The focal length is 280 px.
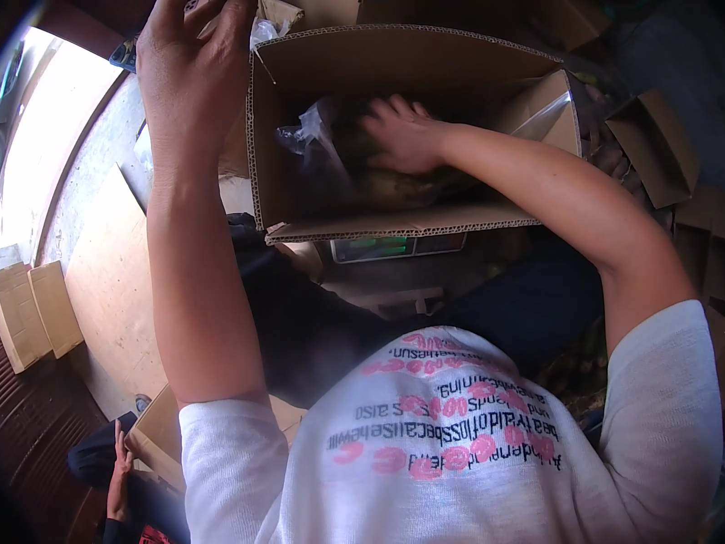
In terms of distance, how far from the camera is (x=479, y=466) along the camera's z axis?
15.5cm

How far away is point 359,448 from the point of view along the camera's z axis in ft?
0.603

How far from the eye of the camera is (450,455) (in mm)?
176

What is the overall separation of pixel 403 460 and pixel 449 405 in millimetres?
66

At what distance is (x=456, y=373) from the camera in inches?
9.39

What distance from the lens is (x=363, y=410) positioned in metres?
0.219

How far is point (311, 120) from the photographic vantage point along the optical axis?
7.64 inches

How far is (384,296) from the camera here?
0.668 m

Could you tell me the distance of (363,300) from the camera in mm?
666

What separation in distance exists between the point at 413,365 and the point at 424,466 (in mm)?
114

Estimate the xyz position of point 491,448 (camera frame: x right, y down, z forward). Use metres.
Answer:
(0.090, 0.127, 0.155)

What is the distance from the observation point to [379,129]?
1.010 feet

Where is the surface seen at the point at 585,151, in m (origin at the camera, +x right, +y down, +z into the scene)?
(0.622, -0.342, 0.543)

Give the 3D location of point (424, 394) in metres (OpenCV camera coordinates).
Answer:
(0.054, 0.109, 0.228)
